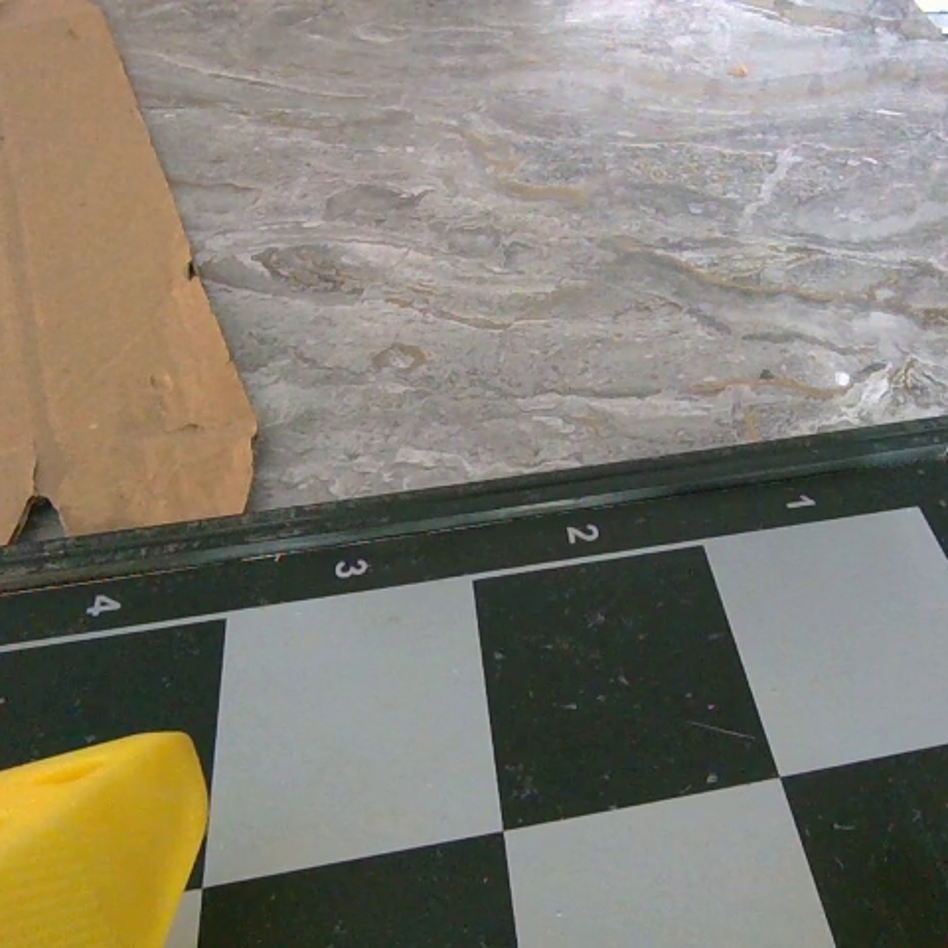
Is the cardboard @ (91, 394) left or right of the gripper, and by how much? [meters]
Left: 0.131 m
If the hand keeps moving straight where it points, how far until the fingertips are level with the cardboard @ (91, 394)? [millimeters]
Approximately 127 mm
